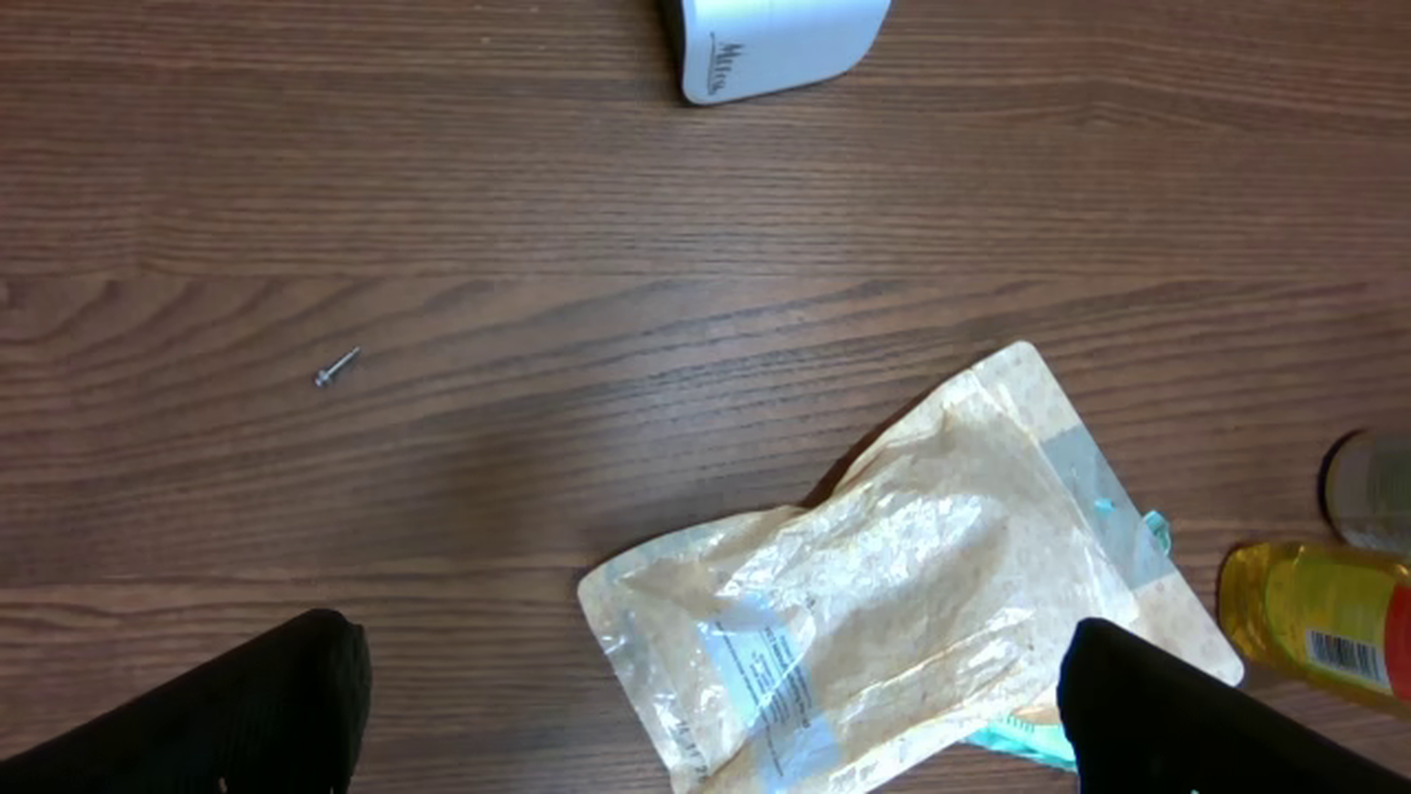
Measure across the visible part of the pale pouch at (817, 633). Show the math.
True size: about 19.8 cm
Endpoints: (645, 725), (1071, 499)
Apparent size = sqrt((1071 - 645)^2 + (725 - 499)^2) = 482 px
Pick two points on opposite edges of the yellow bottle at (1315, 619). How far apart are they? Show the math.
True size: about 6.0 cm
Endpoints: (1315, 545), (1315, 684)
Apparent size = 684 - 545 = 139 px
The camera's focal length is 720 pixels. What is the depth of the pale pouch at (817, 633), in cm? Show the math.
Distance from the camera = focal length * true size / apparent size = 720 * 19.8 / 482 = 29.6 cm
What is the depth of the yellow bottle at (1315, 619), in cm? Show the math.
Distance from the camera = focal length * true size / apparent size = 720 * 6.0 / 139 = 31.1 cm
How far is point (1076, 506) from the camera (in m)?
0.299
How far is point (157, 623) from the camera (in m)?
0.283
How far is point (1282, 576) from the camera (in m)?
0.325
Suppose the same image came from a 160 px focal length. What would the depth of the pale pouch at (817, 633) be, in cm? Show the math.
Distance from the camera = focal length * true size / apparent size = 160 * 19.8 / 482 = 6.6 cm
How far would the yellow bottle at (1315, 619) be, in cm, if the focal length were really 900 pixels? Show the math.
Distance from the camera = focal length * true size / apparent size = 900 * 6.0 / 139 = 38.8 cm
